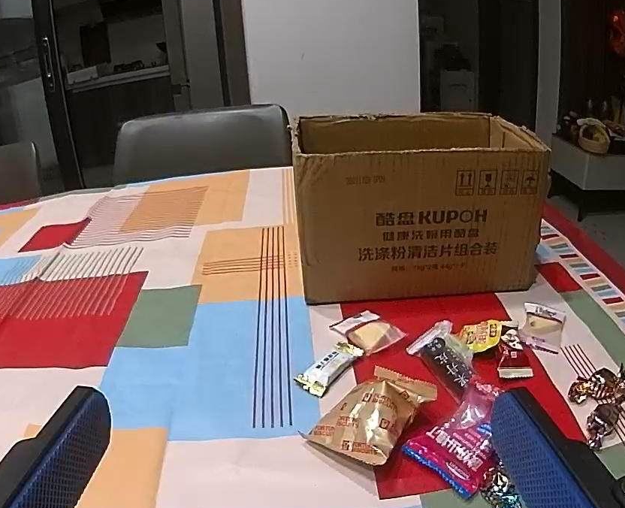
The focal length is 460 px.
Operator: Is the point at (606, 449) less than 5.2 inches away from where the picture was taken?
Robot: No
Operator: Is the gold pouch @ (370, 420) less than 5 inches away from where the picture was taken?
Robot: No
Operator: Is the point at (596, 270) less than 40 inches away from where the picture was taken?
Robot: Yes
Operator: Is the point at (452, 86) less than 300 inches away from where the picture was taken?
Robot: Yes
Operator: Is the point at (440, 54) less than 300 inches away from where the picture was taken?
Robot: Yes
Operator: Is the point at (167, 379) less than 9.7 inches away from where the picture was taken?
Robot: No
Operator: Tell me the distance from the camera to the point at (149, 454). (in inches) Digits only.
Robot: 11.4
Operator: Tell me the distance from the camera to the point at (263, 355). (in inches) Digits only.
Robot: 15.2
